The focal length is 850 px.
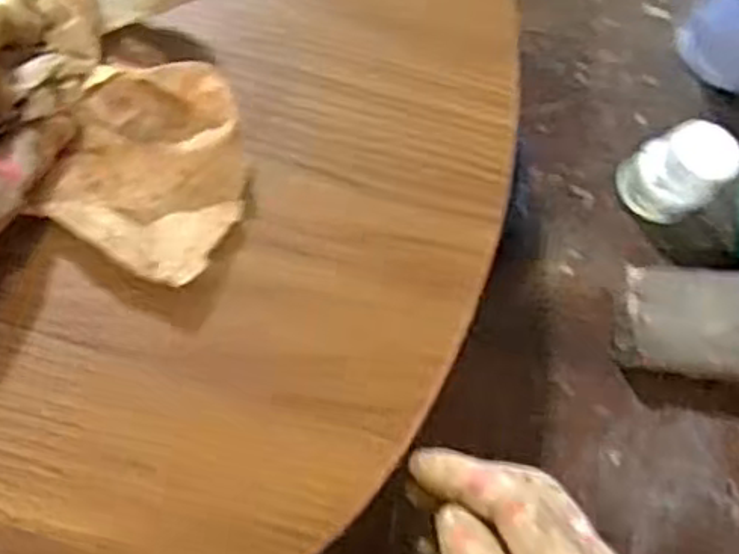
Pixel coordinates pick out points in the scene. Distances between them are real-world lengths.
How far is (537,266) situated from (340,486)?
215mm

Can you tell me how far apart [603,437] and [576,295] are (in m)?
0.077

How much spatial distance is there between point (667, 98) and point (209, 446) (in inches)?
14.80

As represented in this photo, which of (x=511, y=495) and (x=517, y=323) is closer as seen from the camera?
(x=511, y=495)

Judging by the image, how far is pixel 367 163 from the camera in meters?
0.399

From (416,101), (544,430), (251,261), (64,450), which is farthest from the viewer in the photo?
(544,430)

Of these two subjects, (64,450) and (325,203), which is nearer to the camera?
(64,450)

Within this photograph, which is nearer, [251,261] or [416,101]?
[251,261]

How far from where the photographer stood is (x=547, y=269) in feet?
1.710

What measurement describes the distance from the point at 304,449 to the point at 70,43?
19.7cm

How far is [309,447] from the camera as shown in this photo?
354 millimetres

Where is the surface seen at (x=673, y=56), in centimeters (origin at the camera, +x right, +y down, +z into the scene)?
(17.5, -13.7, 58.7)

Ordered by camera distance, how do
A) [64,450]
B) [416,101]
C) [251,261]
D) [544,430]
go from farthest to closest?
[544,430], [416,101], [251,261], [64,450]

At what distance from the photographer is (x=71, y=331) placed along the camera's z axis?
0.345 m

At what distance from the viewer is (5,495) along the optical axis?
0.319 metres

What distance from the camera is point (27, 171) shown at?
0.331 metres

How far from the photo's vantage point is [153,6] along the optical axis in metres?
0.350

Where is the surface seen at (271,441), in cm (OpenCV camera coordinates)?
(-4.3, 6.7, 35.2)

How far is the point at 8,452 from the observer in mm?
324

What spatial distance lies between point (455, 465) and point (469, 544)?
29mm

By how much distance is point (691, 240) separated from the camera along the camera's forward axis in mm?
558

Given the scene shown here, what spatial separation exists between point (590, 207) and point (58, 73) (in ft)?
1.075

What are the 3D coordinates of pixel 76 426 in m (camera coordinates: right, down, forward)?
(-0.122, 0.063, 0.336)
